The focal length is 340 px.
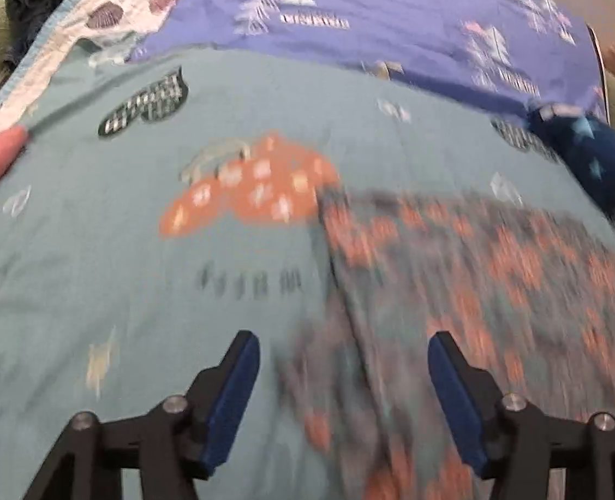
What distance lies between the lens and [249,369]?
9.9 centimetres

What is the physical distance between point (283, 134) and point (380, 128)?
10.1cm

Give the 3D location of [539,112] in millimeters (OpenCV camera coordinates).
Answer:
(435, -270, 486)

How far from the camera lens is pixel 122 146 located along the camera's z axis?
1.207 feet

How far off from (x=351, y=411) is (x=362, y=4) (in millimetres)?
945

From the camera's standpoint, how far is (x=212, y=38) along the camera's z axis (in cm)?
61.6

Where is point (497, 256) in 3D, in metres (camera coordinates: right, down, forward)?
(0.137, 0.004, 0.214)

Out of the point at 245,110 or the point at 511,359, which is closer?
the point at 511,359

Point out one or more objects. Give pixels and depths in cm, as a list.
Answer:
- purple sheet (384, 14): 70.3 cm
- teal bedspread (112, 249): 25.9 cm

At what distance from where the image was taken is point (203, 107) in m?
0.391

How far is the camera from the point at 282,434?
0.141 metres

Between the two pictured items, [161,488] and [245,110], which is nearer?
[161,488]

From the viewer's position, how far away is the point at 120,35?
1.917 ft

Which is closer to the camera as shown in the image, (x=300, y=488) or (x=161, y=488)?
(x=161, y=488)

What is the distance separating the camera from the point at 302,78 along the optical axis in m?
0.421

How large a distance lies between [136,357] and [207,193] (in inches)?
6.08

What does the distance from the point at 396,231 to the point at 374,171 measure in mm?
82

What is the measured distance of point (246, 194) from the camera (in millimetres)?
269
